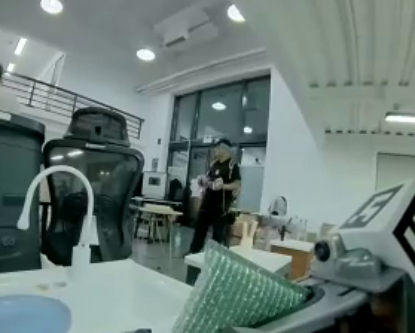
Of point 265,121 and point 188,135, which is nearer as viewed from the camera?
point 265,121

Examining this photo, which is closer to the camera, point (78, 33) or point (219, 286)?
point (219, 286)

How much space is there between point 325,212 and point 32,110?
23.552 ft

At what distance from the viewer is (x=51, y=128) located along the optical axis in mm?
5200

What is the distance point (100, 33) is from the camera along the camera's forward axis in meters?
5.516

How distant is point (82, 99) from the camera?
585.3 centimetres

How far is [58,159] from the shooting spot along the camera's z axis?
993mm

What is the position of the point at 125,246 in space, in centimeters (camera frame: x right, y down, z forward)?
(-48.4, 45.8, 120.3)

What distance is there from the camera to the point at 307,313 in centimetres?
11.7

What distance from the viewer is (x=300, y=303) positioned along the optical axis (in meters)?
0.140

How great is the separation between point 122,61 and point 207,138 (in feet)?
11.702

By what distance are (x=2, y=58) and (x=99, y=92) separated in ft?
9.132

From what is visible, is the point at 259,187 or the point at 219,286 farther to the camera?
the point at 259,187

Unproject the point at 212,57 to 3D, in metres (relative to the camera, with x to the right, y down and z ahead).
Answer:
(0.150, -2.977, 6.064)

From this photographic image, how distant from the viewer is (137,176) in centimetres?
122.0

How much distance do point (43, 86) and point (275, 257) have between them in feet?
21.847

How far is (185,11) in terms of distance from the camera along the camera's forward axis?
493.3cm
